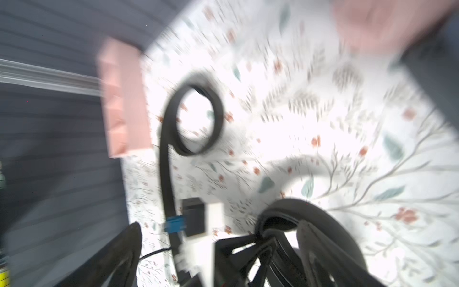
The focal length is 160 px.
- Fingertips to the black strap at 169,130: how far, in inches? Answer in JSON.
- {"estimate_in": 12.7}
